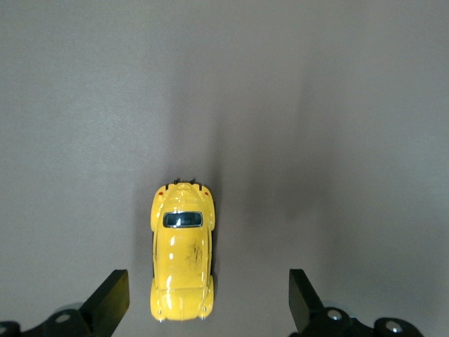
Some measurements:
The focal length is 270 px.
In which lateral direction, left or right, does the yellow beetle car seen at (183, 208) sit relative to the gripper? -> Left.
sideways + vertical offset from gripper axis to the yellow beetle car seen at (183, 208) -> Left: 1.8 centimetres / up: 3.6 centimetres.
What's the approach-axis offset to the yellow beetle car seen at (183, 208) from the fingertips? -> 1.7 centimetres.
